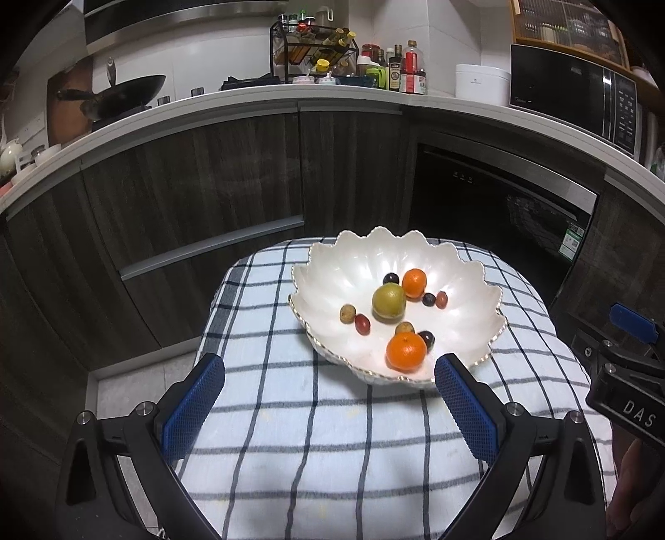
Can you tell how far the dark plum seen at (427, 337) is from the camera? A rough figure will do. Write numbers in words.
Answer:
eleven inches
Looking at this photo, what's the depth of the spot at pixel (413, 236)? A rough figure will do. Write numbers in words.
Answer:
sixteen inches
Taking depth into account, what's the distance between the small brown fruit seen at (404, 327) and the spot at pixel (439, 312)? A rough figure will do. Write numbers in words.
Answer:
four inches
Of the small brown fruit seen at (404, 327) and the checked cloth seen at (311, 435), which is a longer way from the camera?
Answer:
the small brown fruit
Could you work out the distance between the checked cloth seen at (311, 435) and the tan round fruit seen at (348, 313)? A rough figure will do. Write numbers in words.
Answer:
seven inches
Between the dark plum seen at (427, 337) and the reddish fruit seen at (441, 299), how far is it? A rough figure will do. Write numbers in words.
Answer:
four inches
Estimate how far from the lens the spot at pixel (304, 373) is. A rough figure will do. Write numbers in words.
Answer:
eleven inches
From the camera, how far is the spot at pixel (132, 147)? A rough figure will do. Write numbers in words.
Answer:
sixteen inches
